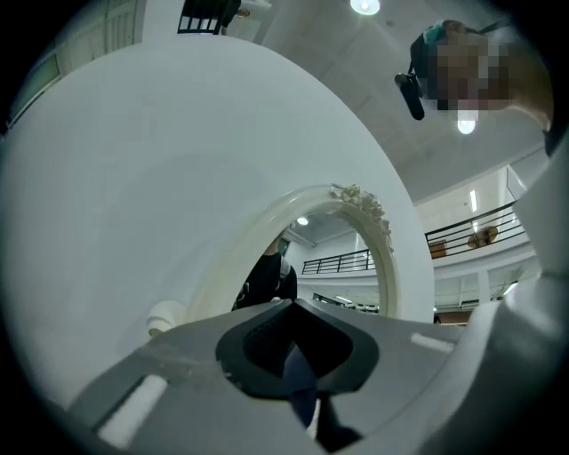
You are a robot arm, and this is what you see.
Operator: distance from camera to the point at (205, 151)?
Robot: 0.205m
Operator: i need the depth for the point at (228, 315)
Robot: 0.075m
Operator: Tell me the distance from the viewpoint to the point at (256, 203).
Robot: 0.230m
Operator: distance from camera to the point at (215, 286)?
Robot: 0.140m
Operator: farther from camera: the point at (206, 300) or the point at (208, 171)?
Robot: The point at (208, 171)
Operator: What distance is the point at (305, 195) from the camera at?
Robot: 0.243m
Operator: What's the as-the-crow-flies distance from the point at (206, 300) to the point at (228, 315)?
Robot: 0.081m
Operator: Based on this photo, what's the distance between the point at (256, 203) and the point at (208, 171)?
Robot: 0.102m
